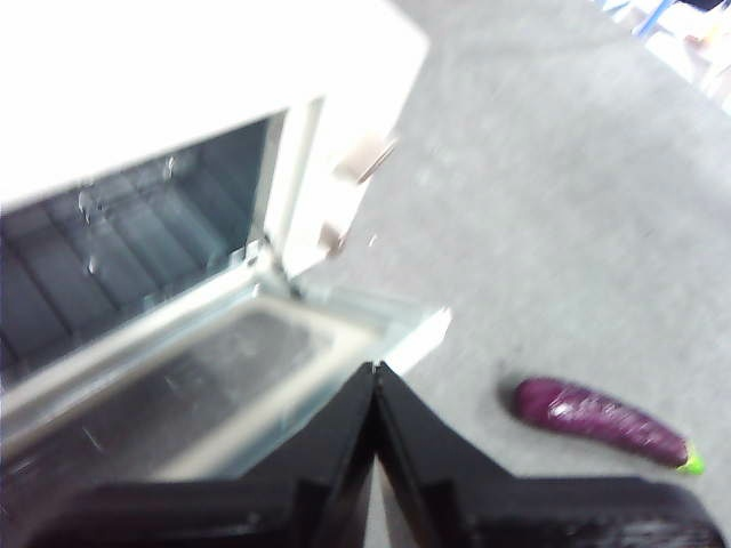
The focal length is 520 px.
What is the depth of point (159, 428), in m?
0.326
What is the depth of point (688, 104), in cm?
74.5
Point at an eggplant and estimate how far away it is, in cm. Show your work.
Location: (554, 404)
Edges: (605, 441), (618, 401)
Apparent span = √((618 − 605)² + (441 − 401)²) = 42 px
Actual span ≈ 3.2 cm
Depth = focal length × actual span / apparent span = 520 × 3.2 / 42 = 39.6 cm
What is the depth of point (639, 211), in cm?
58.4
